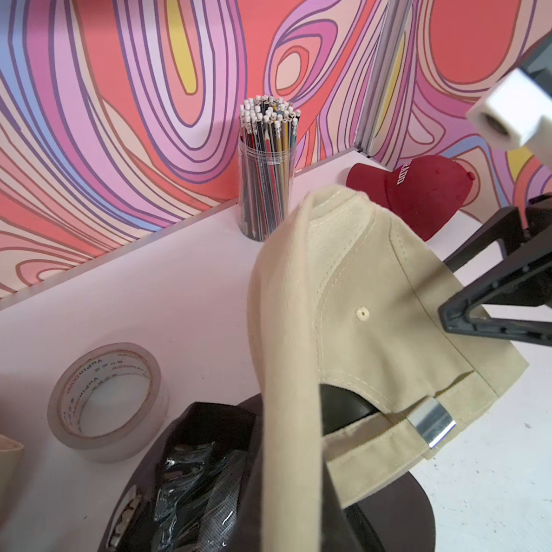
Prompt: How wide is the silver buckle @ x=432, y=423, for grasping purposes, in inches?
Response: Around 0.9 inches

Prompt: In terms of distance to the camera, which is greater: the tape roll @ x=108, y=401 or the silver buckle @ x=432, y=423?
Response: The tape roll

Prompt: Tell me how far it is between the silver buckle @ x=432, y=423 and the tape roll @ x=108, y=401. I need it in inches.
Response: Around 12.7 inches

